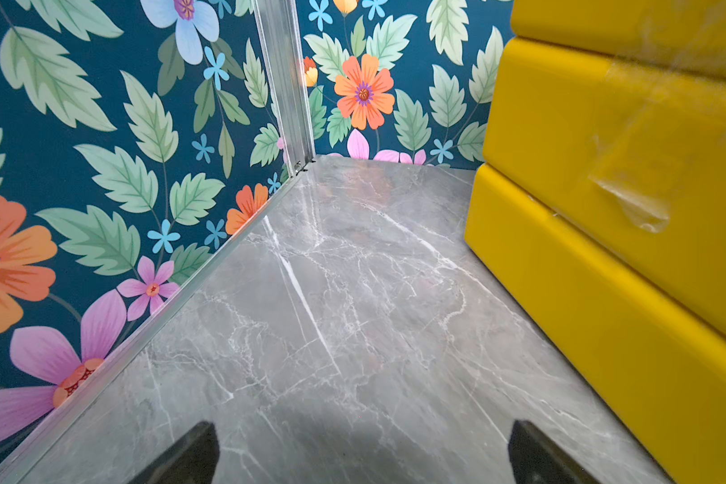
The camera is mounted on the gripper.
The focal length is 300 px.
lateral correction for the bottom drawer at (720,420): Right
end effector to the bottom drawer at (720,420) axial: 2.3 cm
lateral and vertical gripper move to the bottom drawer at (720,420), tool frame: 14.7 cm to the right and 2.2 cm down
